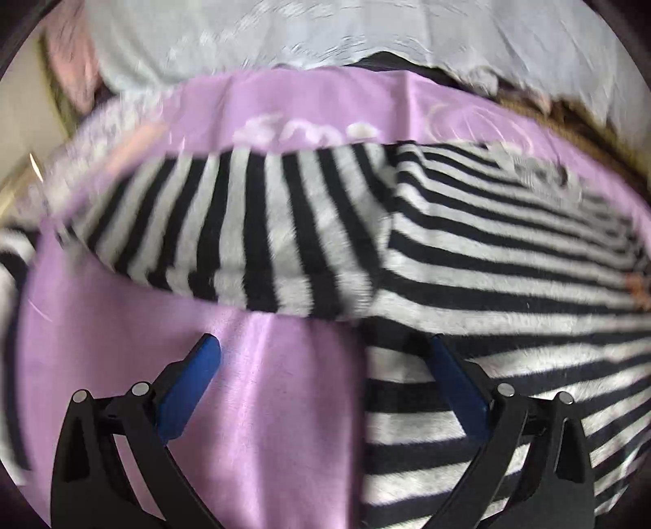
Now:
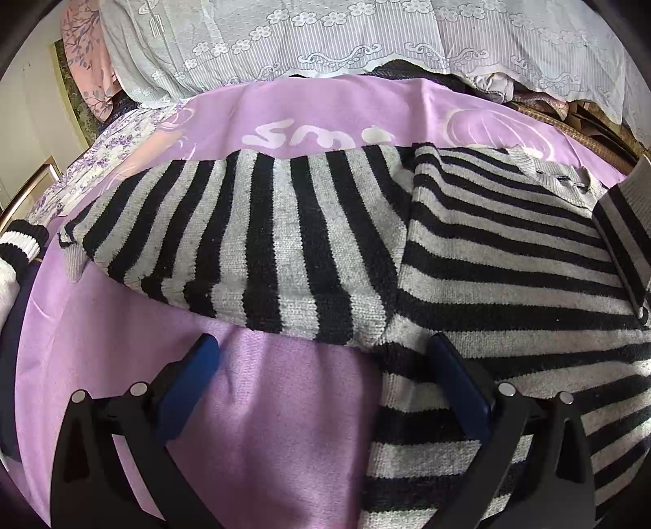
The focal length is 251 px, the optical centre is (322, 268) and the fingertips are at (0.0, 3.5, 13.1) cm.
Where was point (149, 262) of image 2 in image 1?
[152, 255]
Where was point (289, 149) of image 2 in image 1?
[279, 144]
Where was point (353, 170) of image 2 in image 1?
[341, 166]
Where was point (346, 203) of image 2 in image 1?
[335, 195]
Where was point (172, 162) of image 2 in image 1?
[166, 160]
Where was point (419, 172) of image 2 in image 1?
[401, 169]
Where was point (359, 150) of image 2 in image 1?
[346, 148]
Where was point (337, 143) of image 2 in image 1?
[325, 137]
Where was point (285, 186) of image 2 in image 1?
[278, 181]
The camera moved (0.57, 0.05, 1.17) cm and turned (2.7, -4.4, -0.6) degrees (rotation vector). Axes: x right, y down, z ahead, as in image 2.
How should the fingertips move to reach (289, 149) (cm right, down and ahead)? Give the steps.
In image 1: (279, 144)
Lens distortion: too large to triangulate
Depth ≈ 20.1 cm
Right of the camera ≈ -2.9 cm
Down from the camera ≈ -10.3 cm
Offset = (right, down, depth) − fingertips = (-2.9, -10.3, 20.1) − (0.0, 3.5, 13.1) = (-2.9, -13.8, 7.0) cm
Would closing now pinch that exact spot? no
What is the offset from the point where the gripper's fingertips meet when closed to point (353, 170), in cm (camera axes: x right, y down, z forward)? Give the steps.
In image 1: (341, 166)
Lens distortion: small
Without the rotation = (341, 166) rotated by (-2.7, 4.4, 0.6) degrees = (361, 179)
Shift in y = 179 − 170 = 9 px, too small to triangulate
Depth ≈ 16.3 cm
Right of the camera ≈ 2.1 cm
Down from the camera ≈ -6.7 cm
Offset = (right, down, depth) − fingertips = (2.1, -6.7, 16.3) − (0.0, 3.5, 13.1) = (2.1, -10.2, 3.2) cm
Would closing now pinch that exact spot? no
